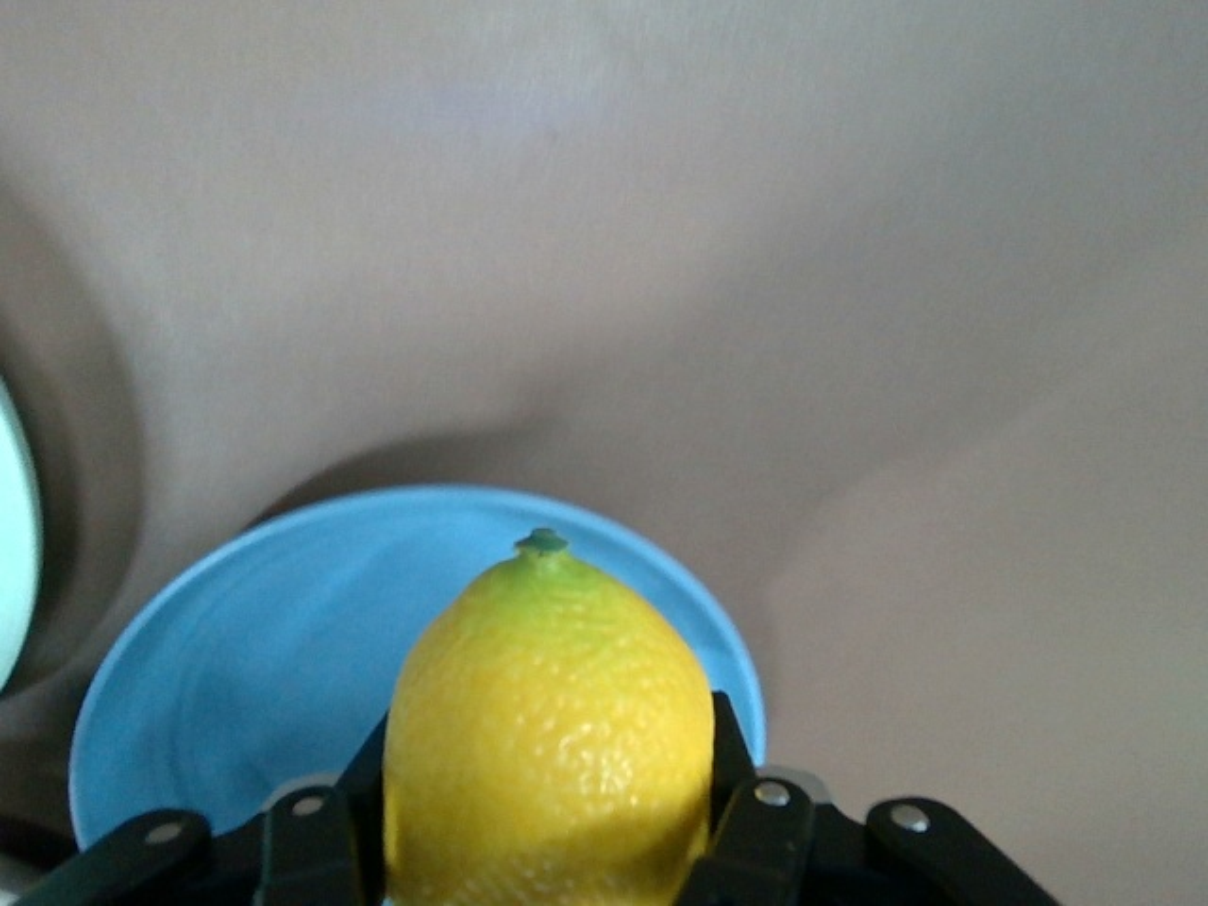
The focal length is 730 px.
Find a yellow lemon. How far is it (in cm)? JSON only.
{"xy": [548, 727], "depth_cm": 11.3}
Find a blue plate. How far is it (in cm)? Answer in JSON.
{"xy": [246, 663], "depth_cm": 21.3}
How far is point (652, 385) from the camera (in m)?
0.210
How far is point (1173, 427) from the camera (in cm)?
24.2
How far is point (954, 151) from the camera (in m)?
0.199
